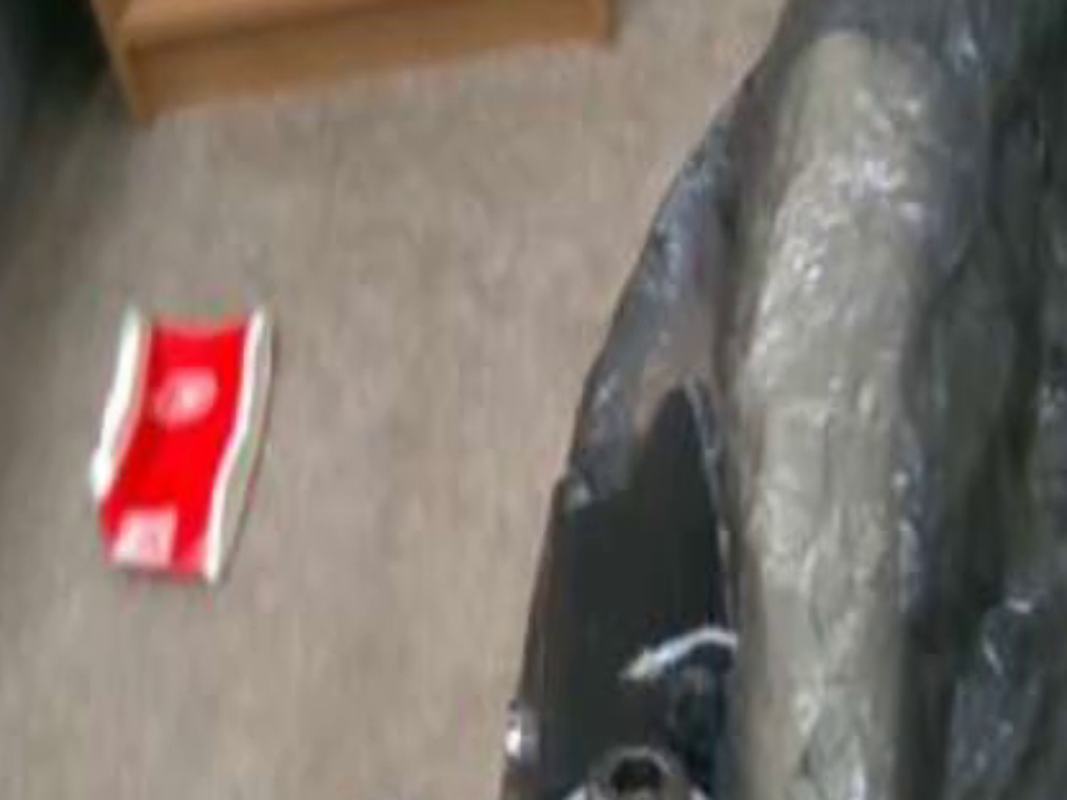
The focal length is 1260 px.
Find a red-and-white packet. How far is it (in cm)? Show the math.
Location: (175, 452)
Endpoints: (152, 574), (197, 329)
Span in pixels = √((197 - 152)² + (574 - 329)²) = 249 px
Physical span ≈ 14.8 cm
Distance = focal length × physical span / span in pixels = 1260 × 14.8 / 249 = 74.9 cm
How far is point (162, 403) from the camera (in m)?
0.796
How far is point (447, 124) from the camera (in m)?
0.943
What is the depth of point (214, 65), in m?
0.992
